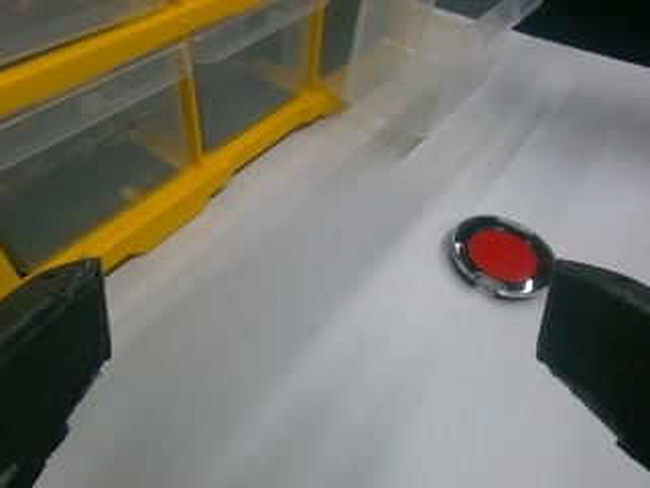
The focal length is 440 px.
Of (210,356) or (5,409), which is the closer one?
(5,409)

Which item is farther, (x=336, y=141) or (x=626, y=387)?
(x=336, y=141)

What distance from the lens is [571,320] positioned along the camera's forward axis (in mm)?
86

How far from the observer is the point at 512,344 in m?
0.25

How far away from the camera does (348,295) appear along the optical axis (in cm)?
25.4

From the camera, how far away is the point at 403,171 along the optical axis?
1.084 feet

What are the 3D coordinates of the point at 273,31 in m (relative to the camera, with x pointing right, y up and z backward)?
(-0.031, 0.124, -0.256)

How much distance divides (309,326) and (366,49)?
7.50 inches

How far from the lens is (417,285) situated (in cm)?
26.5

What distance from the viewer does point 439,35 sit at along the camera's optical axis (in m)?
0.27

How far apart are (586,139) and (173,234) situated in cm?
33.8

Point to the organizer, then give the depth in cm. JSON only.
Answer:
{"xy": [108, 151], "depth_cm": 21.5}

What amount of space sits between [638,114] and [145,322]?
0.45m

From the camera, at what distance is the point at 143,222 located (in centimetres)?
24.4

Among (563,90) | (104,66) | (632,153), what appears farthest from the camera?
(563,90)

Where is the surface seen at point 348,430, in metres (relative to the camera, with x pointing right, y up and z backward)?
(0.010, -0.086, -0.206)

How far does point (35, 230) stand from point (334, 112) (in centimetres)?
24.8

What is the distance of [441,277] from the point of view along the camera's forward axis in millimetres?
270
